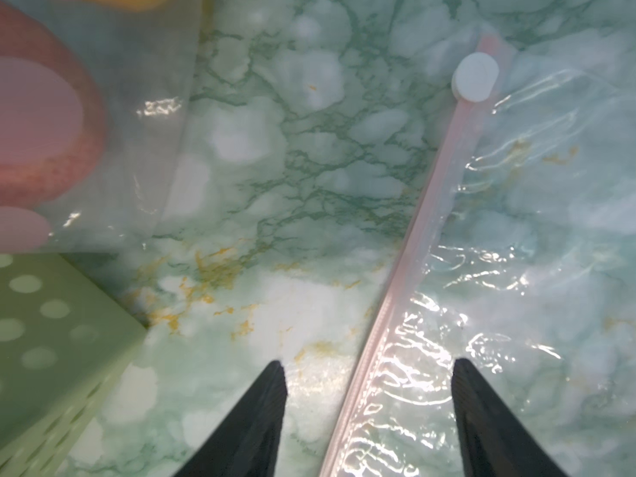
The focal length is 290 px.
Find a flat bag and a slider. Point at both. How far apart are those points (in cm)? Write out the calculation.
Flat bag: at (580, 227), depth ≈ 12.0 cm
Slider: at (475, 77), depth ≈ 11.4 cm
Gap across the image ≈ 7.2 cm
Depth gap = 12.0 - 11.4 = 0.6 cm
Straight-line distance = √(gap across the image² + depth gap²) = √(7.2² + 0.6²) = 7.2 cm
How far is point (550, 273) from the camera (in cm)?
12.4
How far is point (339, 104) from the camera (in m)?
0.120
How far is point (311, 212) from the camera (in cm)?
12.7
